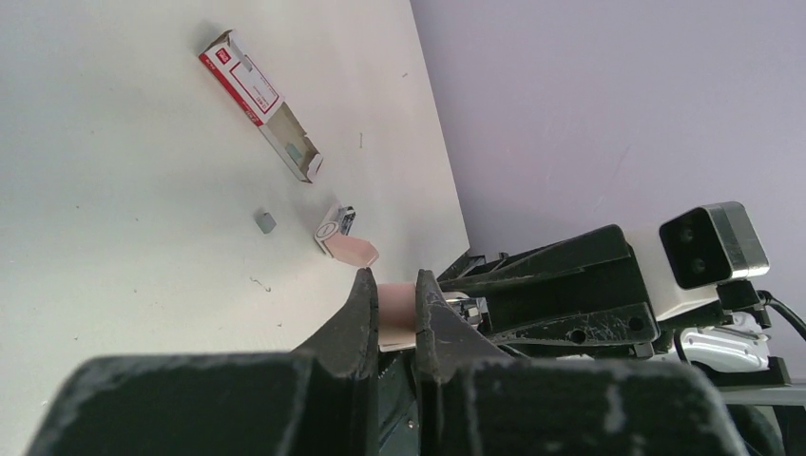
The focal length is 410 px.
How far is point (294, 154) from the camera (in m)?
0.382
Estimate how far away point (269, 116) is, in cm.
34.6
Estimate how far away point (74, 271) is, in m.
0.215
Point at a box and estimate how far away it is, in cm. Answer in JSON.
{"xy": [225, 57], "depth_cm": 31.4}
